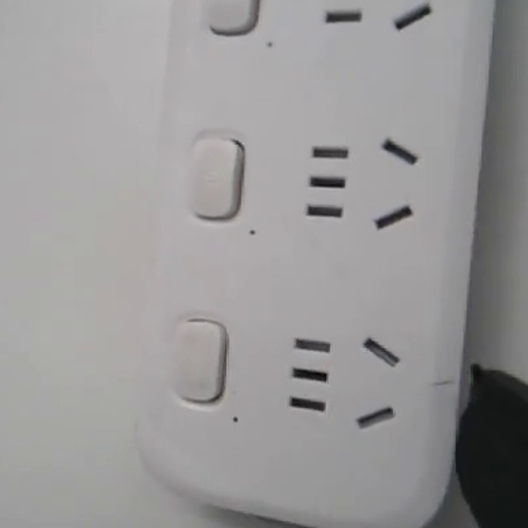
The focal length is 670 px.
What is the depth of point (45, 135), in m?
0.198
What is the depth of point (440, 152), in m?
0.134
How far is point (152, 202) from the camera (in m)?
0.187
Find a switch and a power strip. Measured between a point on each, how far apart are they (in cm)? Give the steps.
Switch: at (236, 2), depth ≈ 14.8 cm
Power strip: at (328, 90), depth ≈ 14.2 cm
Gap in the image plane ≈ 2.8 cm
Depth gap = 14.8 - 14.2 = 0.6 cm
Straight-line distance = sqrt(gap in the image plane^2 + depth gap^2) = sqrt(2.8^2 + 0.6^2) = 2.9 cm
